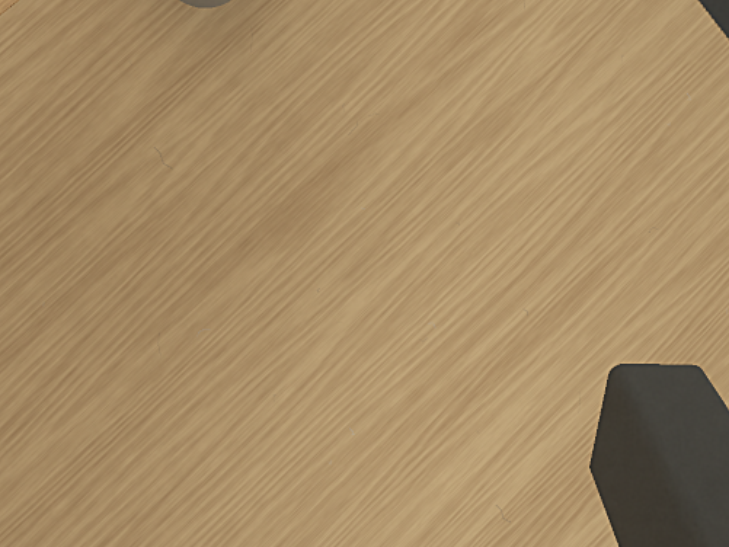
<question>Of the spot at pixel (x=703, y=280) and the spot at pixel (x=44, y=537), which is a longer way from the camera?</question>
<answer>spot at pixel (x=703, y=280)</answer>
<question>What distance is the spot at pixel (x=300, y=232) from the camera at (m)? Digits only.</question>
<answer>0.357</answer>
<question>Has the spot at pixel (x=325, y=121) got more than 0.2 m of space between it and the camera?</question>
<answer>Yep.</answer>
